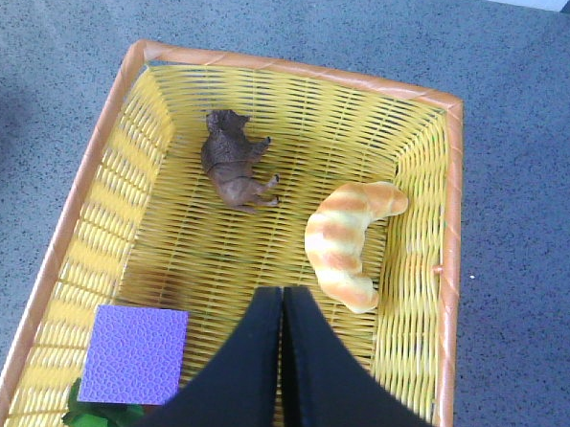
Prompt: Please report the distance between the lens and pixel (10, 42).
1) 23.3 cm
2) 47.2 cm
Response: 2

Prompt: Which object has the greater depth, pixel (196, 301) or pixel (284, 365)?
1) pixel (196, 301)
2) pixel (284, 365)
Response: 1

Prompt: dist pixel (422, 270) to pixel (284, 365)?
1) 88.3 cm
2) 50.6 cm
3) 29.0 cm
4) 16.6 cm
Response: 3

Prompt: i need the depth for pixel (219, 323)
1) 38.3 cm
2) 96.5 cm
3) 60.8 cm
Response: 1

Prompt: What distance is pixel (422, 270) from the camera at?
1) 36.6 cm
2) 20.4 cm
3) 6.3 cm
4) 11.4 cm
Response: 1

